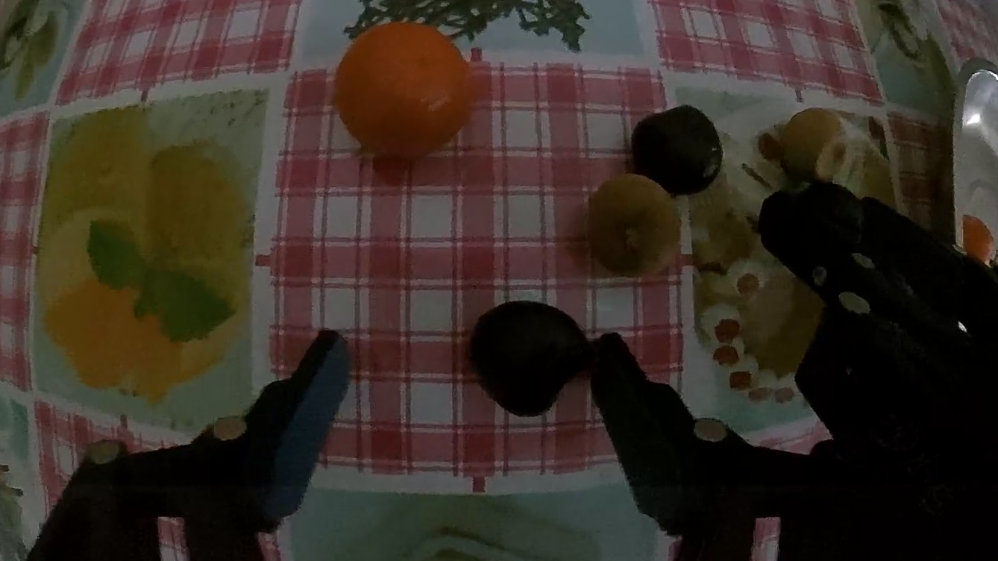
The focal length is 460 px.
[request] If a gripper meant to grasp the rightmost of the kiwi at x=632, y=212 or the orange at x=404, y=94 in the image slipped onto the other one, which did it end up grasping?
[reply] the orange
[request] If a sheet slid horizontally across the camera's lens and covered the orange at x=404, y=94 before the kiwi at x=632, y=212, which side did it come in from, left or right?
[reply] left
